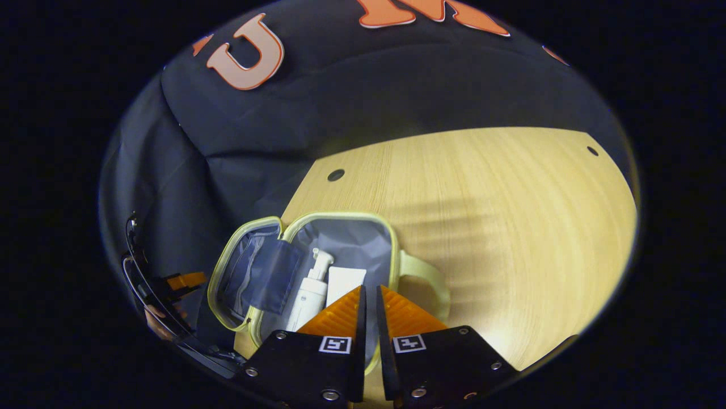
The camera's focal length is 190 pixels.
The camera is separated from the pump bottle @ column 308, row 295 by 8.7 inches.
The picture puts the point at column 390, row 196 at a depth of 13.9 inches.
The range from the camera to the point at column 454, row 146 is 15.5 inches.
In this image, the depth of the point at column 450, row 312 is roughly 7.1 inches.
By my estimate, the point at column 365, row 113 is 15.6 inches from the camera.
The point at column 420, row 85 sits 11.7 inches from the camera.
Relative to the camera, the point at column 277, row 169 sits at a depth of 22.6 inches.
